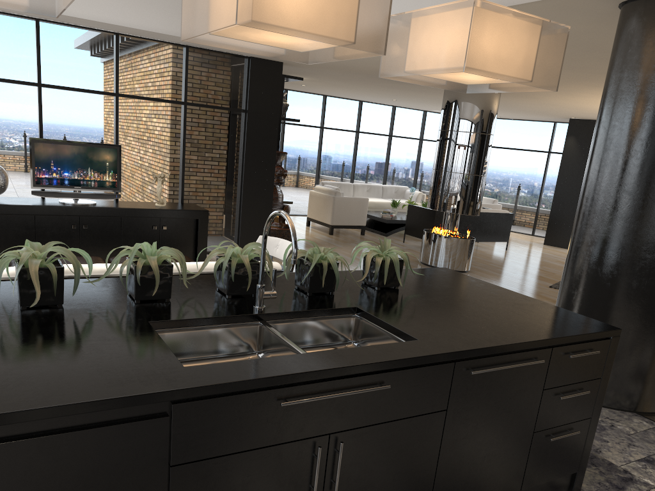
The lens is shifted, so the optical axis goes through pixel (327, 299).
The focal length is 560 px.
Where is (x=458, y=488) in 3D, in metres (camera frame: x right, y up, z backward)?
(0.52, -0.75, -2.26)

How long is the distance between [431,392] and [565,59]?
4743 mm

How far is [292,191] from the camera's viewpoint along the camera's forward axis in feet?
42.8

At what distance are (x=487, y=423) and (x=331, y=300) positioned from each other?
0.83m

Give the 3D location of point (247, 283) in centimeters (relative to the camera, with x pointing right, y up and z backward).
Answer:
(-34, 7, -241)

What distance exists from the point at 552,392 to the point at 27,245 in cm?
220

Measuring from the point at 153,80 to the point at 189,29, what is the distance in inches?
227

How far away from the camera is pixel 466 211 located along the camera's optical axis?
8468mm

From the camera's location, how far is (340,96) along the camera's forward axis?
12.6 metres

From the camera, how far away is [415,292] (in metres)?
2.80

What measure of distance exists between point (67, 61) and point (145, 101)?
0.96 meters

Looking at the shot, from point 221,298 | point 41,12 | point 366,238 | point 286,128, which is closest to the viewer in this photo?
point 41,12

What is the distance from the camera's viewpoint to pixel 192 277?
93.7 inches

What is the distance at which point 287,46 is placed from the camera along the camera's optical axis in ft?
7.01

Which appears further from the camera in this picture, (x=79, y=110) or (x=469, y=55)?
(x=79, y=110)

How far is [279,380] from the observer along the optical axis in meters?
1.66

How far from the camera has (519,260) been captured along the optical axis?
409 inches

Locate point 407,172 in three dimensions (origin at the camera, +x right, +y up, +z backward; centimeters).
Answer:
(207, 327, -1456)

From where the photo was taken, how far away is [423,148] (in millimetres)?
14599

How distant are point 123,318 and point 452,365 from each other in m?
1.19

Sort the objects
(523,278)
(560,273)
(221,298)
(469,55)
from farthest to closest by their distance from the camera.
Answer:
1. (560,273)
2. (523,278)
3. (221,298)
4. (469,55)

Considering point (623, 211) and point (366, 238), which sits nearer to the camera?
point (623, 211)

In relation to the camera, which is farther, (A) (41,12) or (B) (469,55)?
(B) (469,55)
